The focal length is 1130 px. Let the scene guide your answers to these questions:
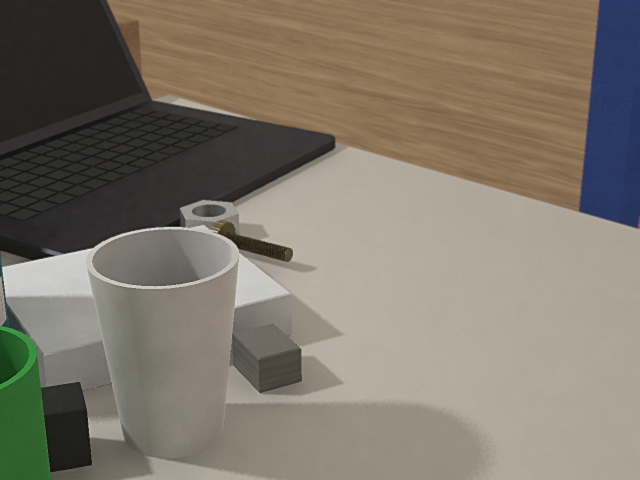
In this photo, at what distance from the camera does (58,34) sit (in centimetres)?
103.3

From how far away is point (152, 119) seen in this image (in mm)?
1039

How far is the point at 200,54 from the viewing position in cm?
427.6

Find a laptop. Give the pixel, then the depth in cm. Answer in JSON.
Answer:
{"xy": [111, 137], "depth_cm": 99.2}

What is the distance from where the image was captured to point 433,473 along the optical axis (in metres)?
0.549

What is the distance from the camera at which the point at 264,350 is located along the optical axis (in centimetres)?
61.8

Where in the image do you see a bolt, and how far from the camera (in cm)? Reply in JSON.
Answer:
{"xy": [251, 243], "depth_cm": 77.0}

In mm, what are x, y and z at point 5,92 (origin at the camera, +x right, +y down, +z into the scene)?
(-270, -126, 971)

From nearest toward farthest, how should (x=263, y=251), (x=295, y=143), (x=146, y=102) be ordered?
(x=263, y=251) < (x=295, y=143) < (x=146, y=102)

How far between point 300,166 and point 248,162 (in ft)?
0.160

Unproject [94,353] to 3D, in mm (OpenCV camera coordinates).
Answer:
(-122, 62, 615)

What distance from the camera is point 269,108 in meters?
3.622

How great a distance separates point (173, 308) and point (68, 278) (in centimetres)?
18.9

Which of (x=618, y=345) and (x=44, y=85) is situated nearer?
(x=618, y=345)

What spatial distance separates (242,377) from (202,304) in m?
0.120

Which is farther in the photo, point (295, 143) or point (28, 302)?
point (295, 143)

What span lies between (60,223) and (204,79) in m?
3.190

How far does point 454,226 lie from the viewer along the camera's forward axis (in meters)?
0.837

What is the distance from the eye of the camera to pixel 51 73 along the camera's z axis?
1.015 metres
